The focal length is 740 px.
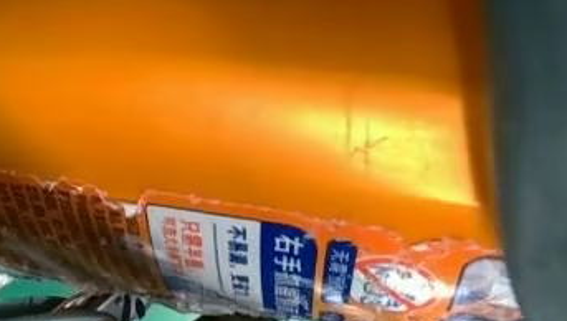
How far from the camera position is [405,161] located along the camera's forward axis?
3.29 inches

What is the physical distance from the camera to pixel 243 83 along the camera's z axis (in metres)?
0.085

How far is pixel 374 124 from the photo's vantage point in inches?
3.29

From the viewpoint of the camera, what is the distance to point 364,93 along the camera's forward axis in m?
0.084

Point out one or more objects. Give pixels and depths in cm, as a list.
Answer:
- bottle (257, 95): 8.5 cm

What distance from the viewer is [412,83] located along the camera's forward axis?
0.083 metres

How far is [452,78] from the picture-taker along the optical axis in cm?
8.3
